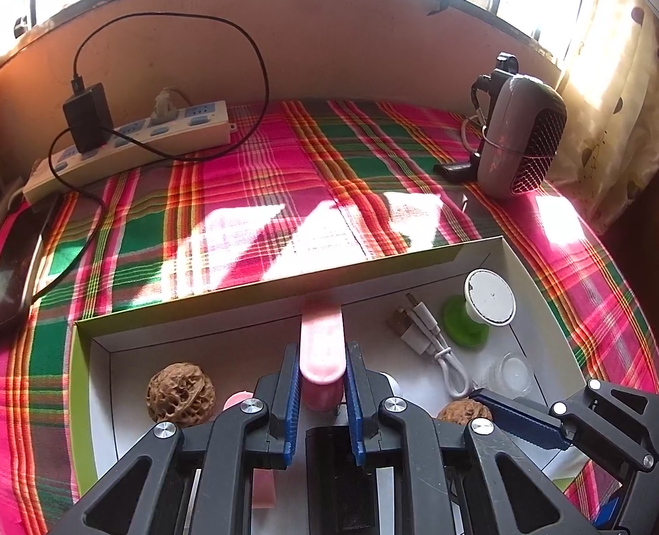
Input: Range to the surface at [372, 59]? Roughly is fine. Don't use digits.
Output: Three hundred twenty-seven millimetres.
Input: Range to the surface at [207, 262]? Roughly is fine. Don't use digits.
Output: One hundred sixty-two millimetres.
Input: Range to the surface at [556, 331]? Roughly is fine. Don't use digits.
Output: One hundred twenty-two millimetres.
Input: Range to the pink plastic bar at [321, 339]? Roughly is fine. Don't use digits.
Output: One hundred eleven millimetres.
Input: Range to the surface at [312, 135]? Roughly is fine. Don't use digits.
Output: Two hundred seventy-eight millimetres.
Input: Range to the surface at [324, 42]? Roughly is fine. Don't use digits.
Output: Two hundred ninety-three millimetres.
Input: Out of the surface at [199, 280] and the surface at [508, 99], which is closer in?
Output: The surface at [199, 280].
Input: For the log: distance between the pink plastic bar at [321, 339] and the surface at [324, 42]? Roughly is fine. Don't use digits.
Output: Three hundred seventy-six millimetres.
